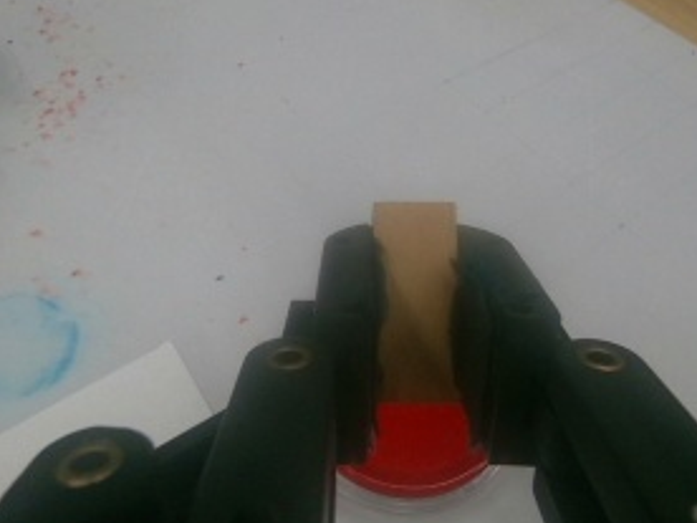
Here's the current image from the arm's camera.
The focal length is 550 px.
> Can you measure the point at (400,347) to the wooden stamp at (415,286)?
That's roughly 1.1 cm.
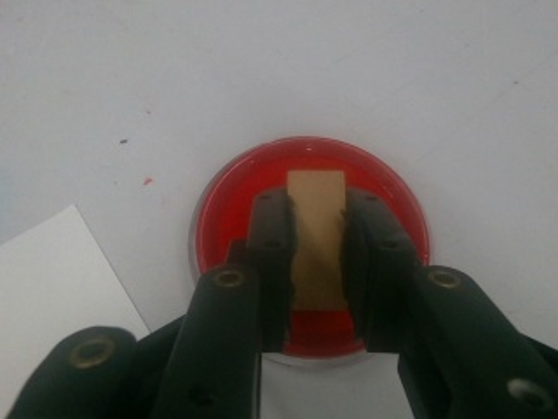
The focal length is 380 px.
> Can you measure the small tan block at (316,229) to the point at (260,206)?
That's roughly 1.6 cm.
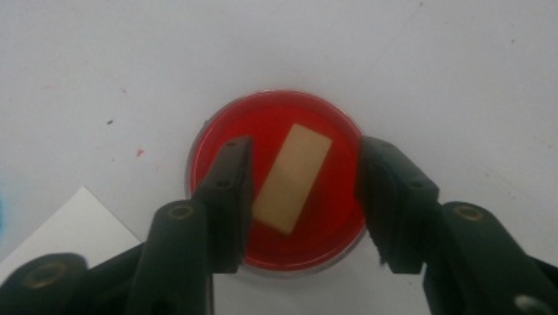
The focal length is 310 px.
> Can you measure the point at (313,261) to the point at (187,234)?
That's roughly 6.5 cm.
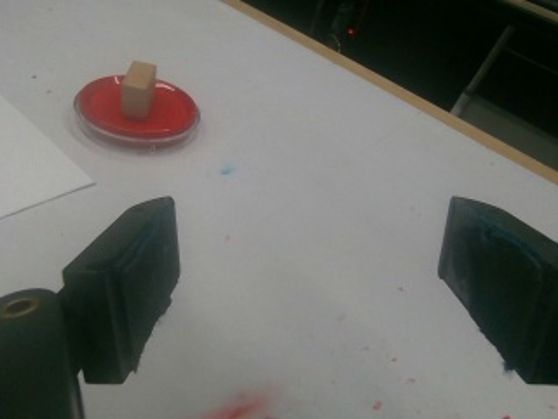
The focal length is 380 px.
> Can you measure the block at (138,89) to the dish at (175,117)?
That's roughly 3.3 cm.
